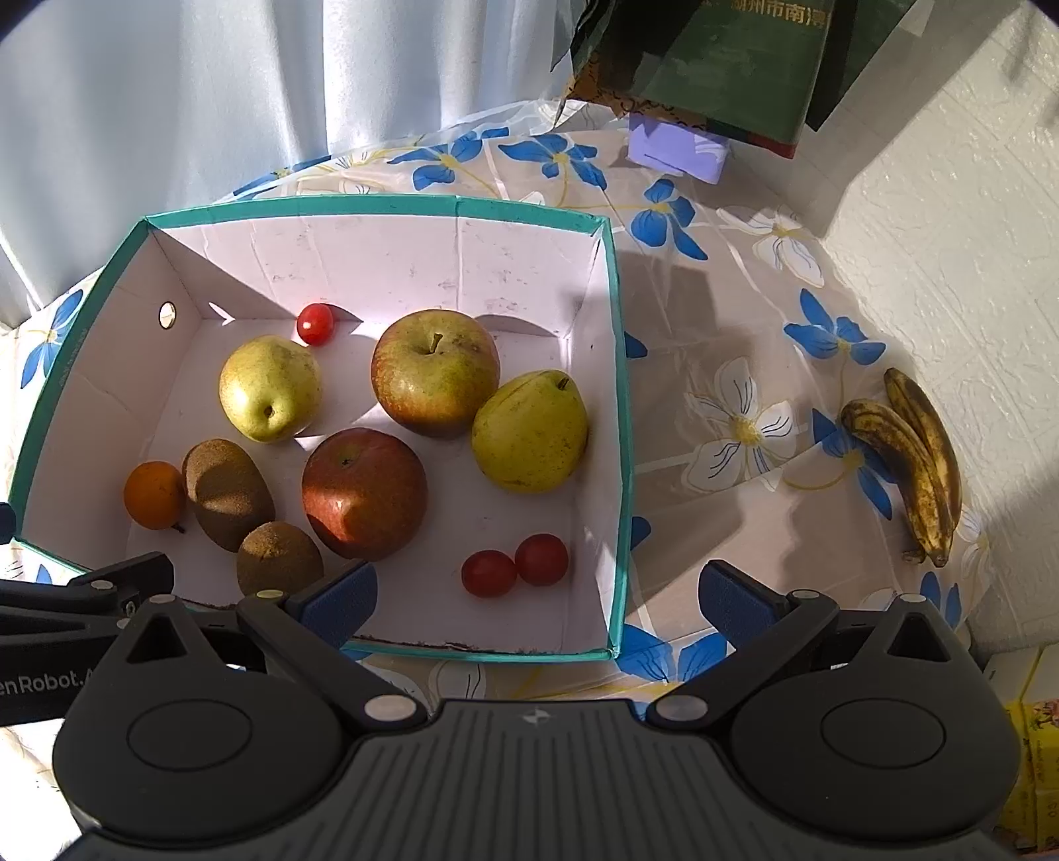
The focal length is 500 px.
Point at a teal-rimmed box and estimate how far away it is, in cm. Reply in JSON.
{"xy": [266, 258], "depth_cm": 25.7}
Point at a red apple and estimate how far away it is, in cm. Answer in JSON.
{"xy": [362, 479], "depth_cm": 22.0}
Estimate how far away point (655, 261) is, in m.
0.37
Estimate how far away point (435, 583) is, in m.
0.25
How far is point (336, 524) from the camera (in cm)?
21.4
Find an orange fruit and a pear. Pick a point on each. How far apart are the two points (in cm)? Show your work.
Orange fruit: pixel (152, 495), depth ~ 21.9 cm
Pear: pixel (531, 432), depth ~ 22.7 cm
Offset in the image plane ~ 22.0 cm
Depth offset = 22.7 - 21.9 = 0.8 cm
Straight-line distance = sqrt(offset in the image plane**2 + depth offset**2) = sqrt(22.0**2 + 0.8**2) = 22.0 cm
